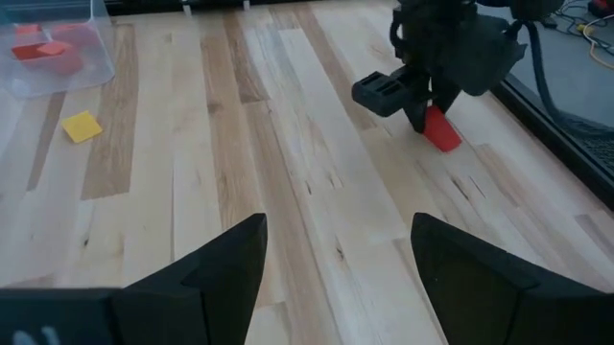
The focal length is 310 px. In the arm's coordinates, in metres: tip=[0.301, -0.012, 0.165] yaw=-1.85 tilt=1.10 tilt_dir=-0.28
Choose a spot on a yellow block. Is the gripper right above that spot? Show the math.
Yellow block: pixel (82, 127)
Spot straight below the gripper: below the picture
Gap right in the picture ≈ -0.278 m
Gap up in the picture ≈ 0.222 m
Picture right, in the arm's axes = (cos(yaw), sin(yaw)) = (cos(-1.85), sin(-1.85)) = (-0.276, -0.961)
Picture up, in the arm's axes = (-sin(yaw), cos(yaw)) = (0.961, -0.276)
Move = gap right × picture right + gap up × picture up = -0.278 × (-0.276, -0.961) + 0.222 × (0.961, -0.276) = (0.290, 0.206) m
Target = tip + move = (0.301, -0.012) + (0.290, 0.206) = (0.591, 0.194) m
Length of the move = √(0.290² + 0.206²) = 0.356 m
Lined up (within 0.02 m)? 0.356 ≥ 0.02, so no
